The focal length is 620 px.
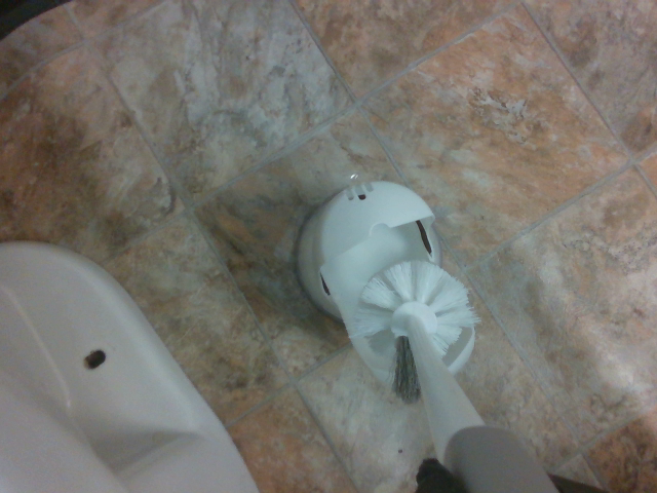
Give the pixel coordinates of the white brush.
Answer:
(442,395)

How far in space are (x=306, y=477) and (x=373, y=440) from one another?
0.06 meters

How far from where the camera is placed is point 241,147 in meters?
0.50

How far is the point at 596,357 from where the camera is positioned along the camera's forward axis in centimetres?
48.2

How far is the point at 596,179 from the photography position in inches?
19.65

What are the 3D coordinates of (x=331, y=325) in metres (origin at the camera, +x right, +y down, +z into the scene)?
(0.001, 0.069, 0.494)

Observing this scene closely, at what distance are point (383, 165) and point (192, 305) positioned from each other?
0.19 metres

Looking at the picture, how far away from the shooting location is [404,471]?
1.584 ft

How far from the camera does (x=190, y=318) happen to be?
0.49 meters

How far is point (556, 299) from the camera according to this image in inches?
19.21

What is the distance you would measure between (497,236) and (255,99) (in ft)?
0.73

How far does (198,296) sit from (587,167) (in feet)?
1.06

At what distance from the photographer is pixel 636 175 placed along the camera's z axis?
1.670 feet

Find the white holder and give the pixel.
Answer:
(355,232)

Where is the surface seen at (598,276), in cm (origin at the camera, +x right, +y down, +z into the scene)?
(21.0, 3.0, 49.0)

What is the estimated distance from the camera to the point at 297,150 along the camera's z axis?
501 mm
